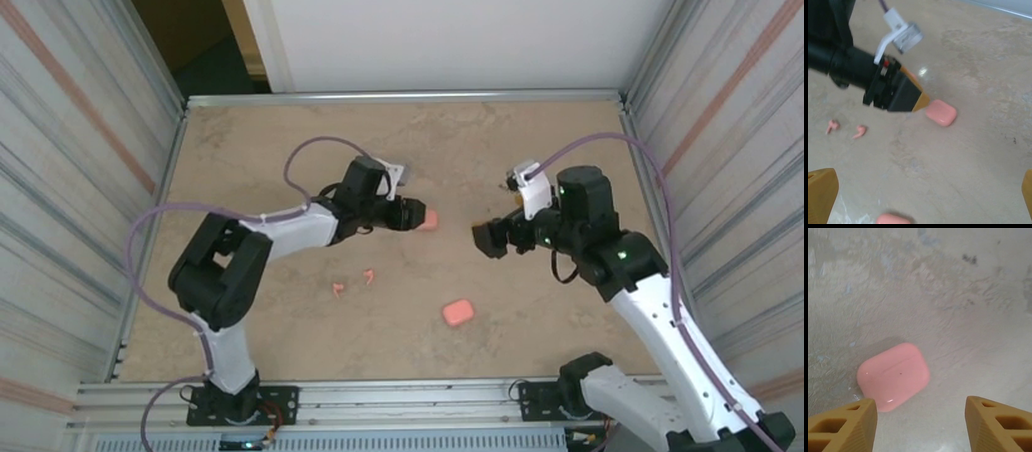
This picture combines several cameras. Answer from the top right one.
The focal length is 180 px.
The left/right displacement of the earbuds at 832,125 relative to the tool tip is 215 mm to the left.
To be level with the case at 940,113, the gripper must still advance 258 mm.
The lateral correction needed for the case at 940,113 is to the right.
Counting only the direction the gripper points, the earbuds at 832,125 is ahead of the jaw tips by 273 mm.
